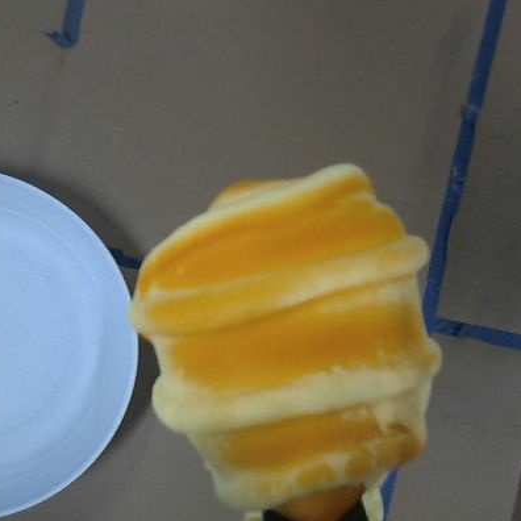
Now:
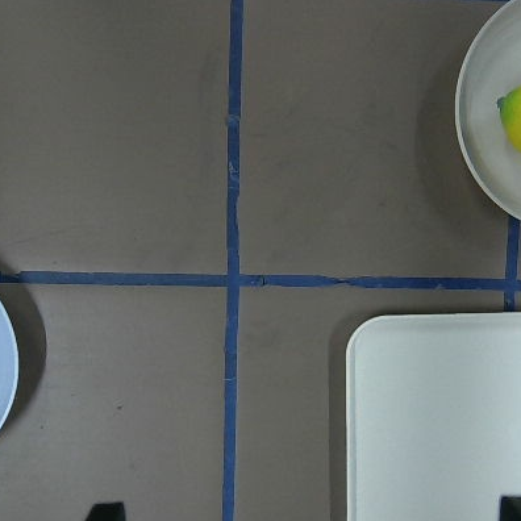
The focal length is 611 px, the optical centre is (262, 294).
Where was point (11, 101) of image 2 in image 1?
[186, 28]
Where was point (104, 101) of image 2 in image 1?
[309, 53]
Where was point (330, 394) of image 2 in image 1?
[518, 496]
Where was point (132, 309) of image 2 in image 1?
hidden
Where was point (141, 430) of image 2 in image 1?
hidden
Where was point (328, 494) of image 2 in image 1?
out of view
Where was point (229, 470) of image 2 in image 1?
out of view
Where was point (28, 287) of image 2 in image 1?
hidden
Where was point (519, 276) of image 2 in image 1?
out of view
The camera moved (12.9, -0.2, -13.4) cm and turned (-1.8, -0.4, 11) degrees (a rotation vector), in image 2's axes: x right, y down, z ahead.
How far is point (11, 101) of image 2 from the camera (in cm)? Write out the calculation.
In image 1: (186, 28)
Lens distortion: small
With the camera's turn undone = (186, 28) rotated by (1.8, 0.4, -11) degrees = (137, 25)
Disparity in x = 137 − 11 = 126 px
Pixels from centre = 137 − 262 = -125 px
Depth = (focal length × move right − pixels from centre × move ahead) / disparity = (611 × 12.9 − (-125) × (-13.4)) / 126 = (7881.9 − 1675) / 126 = 6206.9 / 126 = 49.3 cm
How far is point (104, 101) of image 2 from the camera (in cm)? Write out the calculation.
In image 1: (309, 53)
Lens distortion: small
With the camera's turn undone = (309, 53) rotated by (1.8, 0.4, -11) degrees = (265, 26)
Disparity in x = 265 − 104 = 161 px
Pixels from centre = 265 − 262 = 3 px
Depth = (focal length × move right − pixels from centre × move ahead) / disparity = (611 × 12.9 − 3 × (-13.4)) / 161 = (7881.9 − (-40.2)) / 161 = 7922.1 / 161 = 49.2 cm
